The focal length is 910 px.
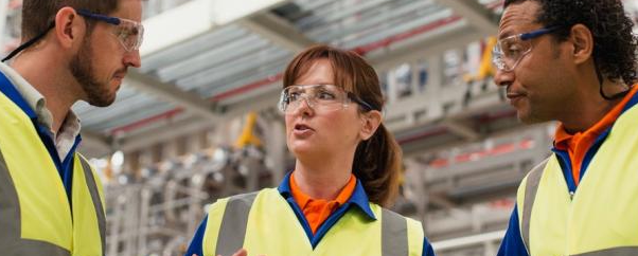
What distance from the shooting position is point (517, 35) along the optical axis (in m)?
2.48

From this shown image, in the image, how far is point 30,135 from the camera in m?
2.15

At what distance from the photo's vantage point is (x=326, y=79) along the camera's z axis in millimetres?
2956

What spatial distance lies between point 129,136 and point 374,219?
257 inches

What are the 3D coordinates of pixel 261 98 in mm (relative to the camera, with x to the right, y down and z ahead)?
(-489, -247, 7738)

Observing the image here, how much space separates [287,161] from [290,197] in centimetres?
701

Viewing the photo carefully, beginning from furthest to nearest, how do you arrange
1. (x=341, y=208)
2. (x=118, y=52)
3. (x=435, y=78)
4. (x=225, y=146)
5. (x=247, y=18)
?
(x=225, y=146) → (x=435, y=78) → (x=247, y=18) → (x=341, y=208) → (x=118, y=52)

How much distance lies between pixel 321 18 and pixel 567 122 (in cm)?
430

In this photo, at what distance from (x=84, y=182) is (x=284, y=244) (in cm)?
63

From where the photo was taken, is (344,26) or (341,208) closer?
(341,208)

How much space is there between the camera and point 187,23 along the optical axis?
22.4 ft

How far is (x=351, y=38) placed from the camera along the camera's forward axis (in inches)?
270

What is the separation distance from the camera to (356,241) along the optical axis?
8.92ft

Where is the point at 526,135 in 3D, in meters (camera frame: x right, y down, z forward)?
(2.20, 0.08, 9.69)

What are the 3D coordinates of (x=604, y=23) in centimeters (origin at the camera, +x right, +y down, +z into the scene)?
(77, -28, 246)

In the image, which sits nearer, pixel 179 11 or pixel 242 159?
pixel 179 11

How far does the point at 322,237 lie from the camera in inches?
107

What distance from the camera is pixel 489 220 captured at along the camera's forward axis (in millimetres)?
12260

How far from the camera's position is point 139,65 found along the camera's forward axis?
101 inches

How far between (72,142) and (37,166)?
27 centimetres

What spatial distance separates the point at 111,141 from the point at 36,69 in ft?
22.8

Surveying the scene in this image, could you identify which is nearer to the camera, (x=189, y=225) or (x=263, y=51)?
(x=263, y=51)

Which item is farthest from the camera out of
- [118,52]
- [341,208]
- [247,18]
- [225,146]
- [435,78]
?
[225,146]
